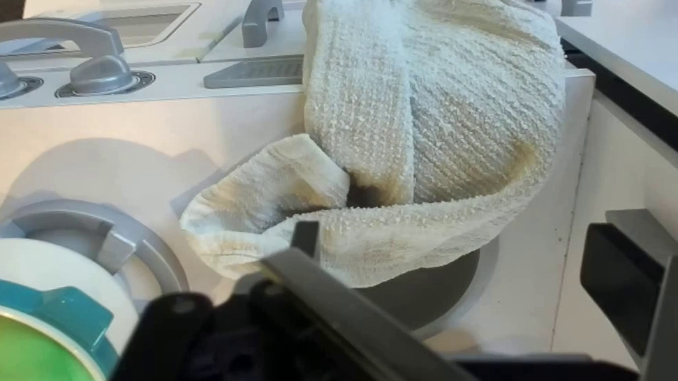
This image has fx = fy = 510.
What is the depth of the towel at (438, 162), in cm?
26.5
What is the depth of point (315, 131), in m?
0.271
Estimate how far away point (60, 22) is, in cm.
37.3
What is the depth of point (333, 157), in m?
0.278
